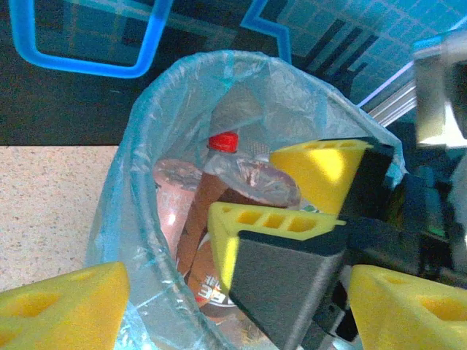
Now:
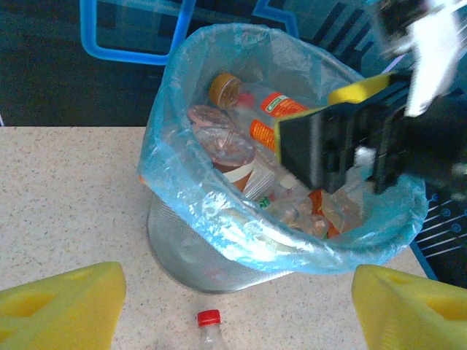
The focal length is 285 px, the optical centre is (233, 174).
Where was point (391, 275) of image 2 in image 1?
on the gripper
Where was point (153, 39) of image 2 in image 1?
[115, 46]
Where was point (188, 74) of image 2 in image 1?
[158, 120]
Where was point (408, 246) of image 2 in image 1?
hidden
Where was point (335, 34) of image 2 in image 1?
[329, 53]
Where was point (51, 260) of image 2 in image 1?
out of view
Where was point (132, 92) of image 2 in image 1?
[88, 108]
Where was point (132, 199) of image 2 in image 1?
[84, 240]
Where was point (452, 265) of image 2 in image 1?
hidden
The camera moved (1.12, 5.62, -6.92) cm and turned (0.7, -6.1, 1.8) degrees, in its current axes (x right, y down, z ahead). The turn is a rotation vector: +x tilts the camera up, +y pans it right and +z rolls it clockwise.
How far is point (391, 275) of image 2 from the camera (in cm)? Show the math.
In image 1: it moves with the camera, so can't triangulate
Estimated depth ≈ 7.9 cm
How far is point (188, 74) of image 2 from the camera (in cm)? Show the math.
In image 1: (158, 120)
Lens distortion: small
Without the rotation = (158, 120) rotated by (-0.7, 6.1, -1.8) degrees = (188, 127)
Shift in y = 127 - 74 = 53 px
Pixels from centre = 127 - 174 = -47 px
Depth = (focal length × move down - pixels from centre × move ahead) / shift = (285 × 5.62 - (-47) × (-6.92)) / 53 = (1601.7 - 325.24) / 53 = 1276.46 / 53 = 24.1 cm
